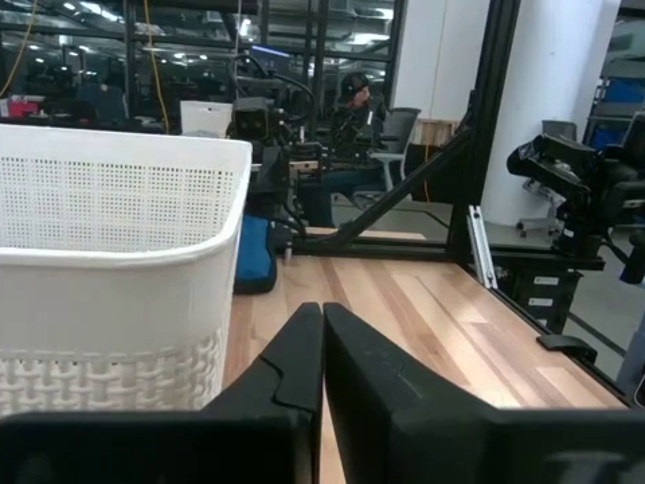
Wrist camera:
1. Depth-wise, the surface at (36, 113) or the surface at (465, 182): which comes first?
The surface at (465, 182)
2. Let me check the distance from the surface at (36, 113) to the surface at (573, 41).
4821mm
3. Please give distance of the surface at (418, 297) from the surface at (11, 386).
606mm
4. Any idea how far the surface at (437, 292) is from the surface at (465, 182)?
220mm
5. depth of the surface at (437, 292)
684mm
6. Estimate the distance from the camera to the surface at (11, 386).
92mm
